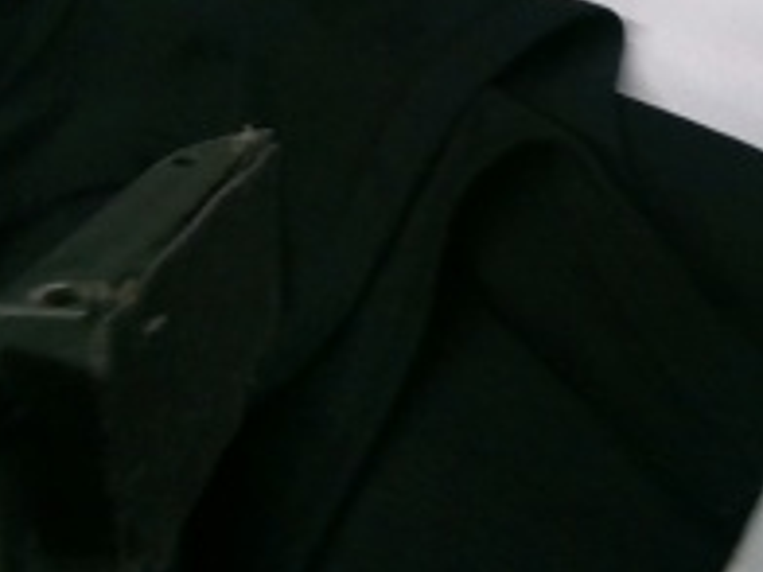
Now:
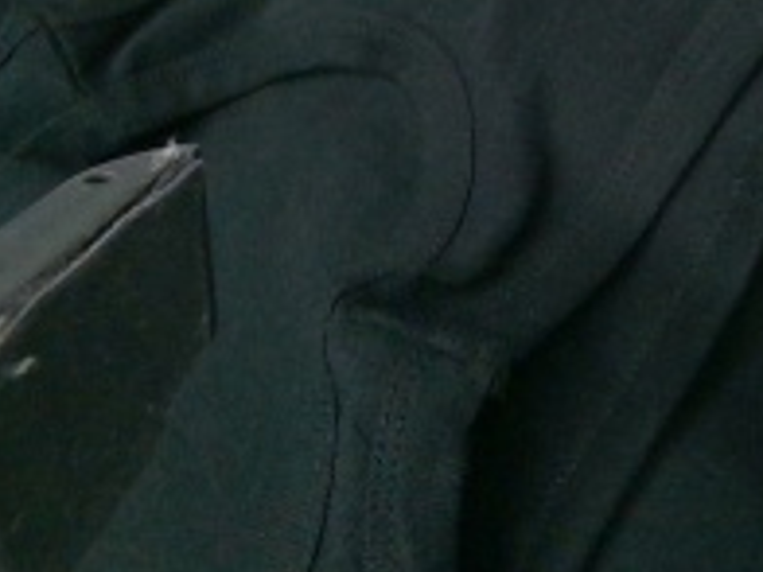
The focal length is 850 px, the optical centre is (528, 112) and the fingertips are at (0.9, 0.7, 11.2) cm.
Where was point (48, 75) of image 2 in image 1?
out of view
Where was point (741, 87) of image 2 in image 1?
[419, 183]
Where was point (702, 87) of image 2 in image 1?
[390, 185]
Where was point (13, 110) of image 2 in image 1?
out of view
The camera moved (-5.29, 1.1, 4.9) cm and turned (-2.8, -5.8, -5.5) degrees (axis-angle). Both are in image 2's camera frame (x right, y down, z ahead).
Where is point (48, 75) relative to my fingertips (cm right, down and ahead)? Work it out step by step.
Same point in image 1: out of view, so can't triangulate
Depth by eye ≈ 25.2 cm
Right of the camera ≈ -14.4 cm
Down from the camera ≈ -1.1 cm
Offset = (right, down, depth) − fingertips = (-14.4, -1.1, 25.2) − (0.9, 0.7, 11.2) = (-15.3, -1.8, 14.0) cm
Between the fingers? no
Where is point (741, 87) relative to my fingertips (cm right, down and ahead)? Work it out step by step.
Same point in image 1: (419, 183)
Lens distortion: small
Without the rotation = (419, 183) rotated by (2.8, 5.8, 5.5) degrees = (501, 134)
Disparity in x = 501 − 741 = -240 px
Pixels from centre = 501 − 528 = -27 px
Depth = (focal length × move right − pixels from centre × move ahead) ÷ disparity = (850 × (-5.29) − (-27) × 4.9) ÷ (-240) = (-4496.5 − (-132.3)) ÷ (-240) = -4364.2 ÷ (-240) = 18.2 cm
Right of the camera = (x − centre x) × depth ÷ focal length = (741 − 528) × 18.2 ÷ 850 = 4.6 cm
Down from the camera = (y − centre y) × depth ÷ focal length = (87 − 112) × 18.2 ÷ 850 = -0.5 cm
Offset = (right, down, depth) − fingertips = (4.6, -0.5, 18.2) − (0.9, 0.7, 11.2) = (3.7, -1.2, 7.0) cm
Between the fingers? no
